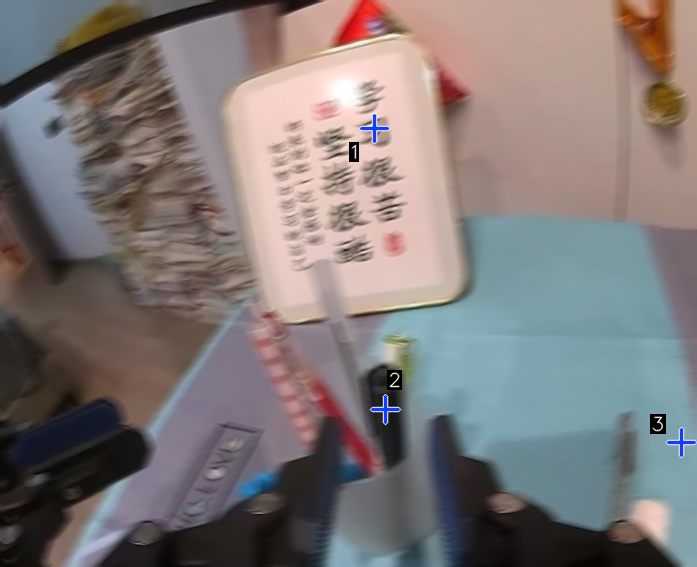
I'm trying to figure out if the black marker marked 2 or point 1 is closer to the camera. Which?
The black marker marked 2.
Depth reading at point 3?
About 172 mm.
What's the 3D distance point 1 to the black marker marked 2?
About 259 mm.
